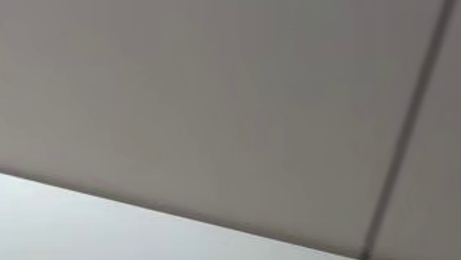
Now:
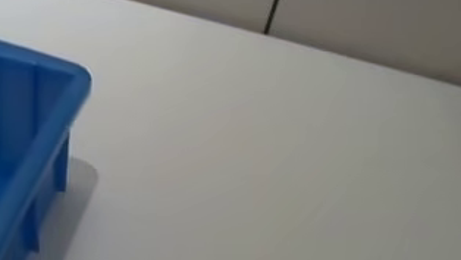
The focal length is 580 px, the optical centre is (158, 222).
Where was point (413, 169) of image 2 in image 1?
out of view
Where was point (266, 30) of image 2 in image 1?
[365, 255]
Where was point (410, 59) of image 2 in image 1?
out of view
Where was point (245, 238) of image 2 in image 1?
out of view
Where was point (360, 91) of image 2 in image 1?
out of view
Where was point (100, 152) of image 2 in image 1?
out of view
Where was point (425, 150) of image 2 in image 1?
out of view
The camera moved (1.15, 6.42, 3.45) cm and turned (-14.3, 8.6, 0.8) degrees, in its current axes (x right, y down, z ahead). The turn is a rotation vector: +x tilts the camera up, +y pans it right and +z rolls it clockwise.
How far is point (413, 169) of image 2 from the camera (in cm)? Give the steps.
In image 1: out of view, so can't triangulate
Depth by eye: about 41.5 cm
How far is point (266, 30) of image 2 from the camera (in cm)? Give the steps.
In image 1: (365, 255)
Lens distortion: small
Without the rotation = (365, 255) rotated by (14.3, -8.6, -0.8) degrees = (273, 108)
Shift in y = 108 - 30 = 78 px
Pixels from centre = 108 - 222 = -114 px
Depth = (focal length * move down - pixels from centre * move ahead) / shift = (580 * 6.42 - (-114) * 3.45) / 78 = (3723.6 - (-393.3)) / 78 = 4116.9 / 78 = 52.8 cm
